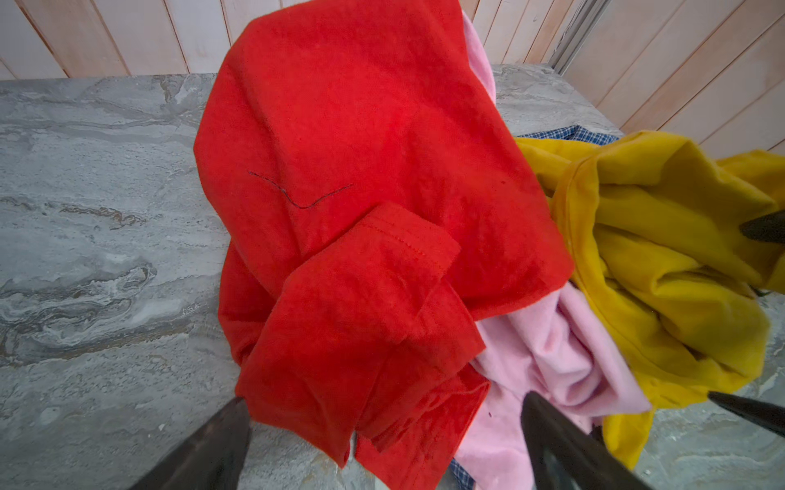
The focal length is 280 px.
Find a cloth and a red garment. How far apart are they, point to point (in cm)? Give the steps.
Cloth: at (650, 208), depth ≈ 16.3 cm
Red garment: at (372, 188), depth ≈ 16.4 cm
Offset in the image plane ≈ 16.6 cm
Depth offset = 16.4 - 16.3 = 0.1 cm
Total distance = sqrt(offset in the image plane^2 + depth offset^2) = sqrt(16.6^2 + 0.1^2) = 16.6 cm
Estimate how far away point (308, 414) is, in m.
0.149
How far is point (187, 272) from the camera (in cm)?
24.7
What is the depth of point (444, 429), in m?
0.189
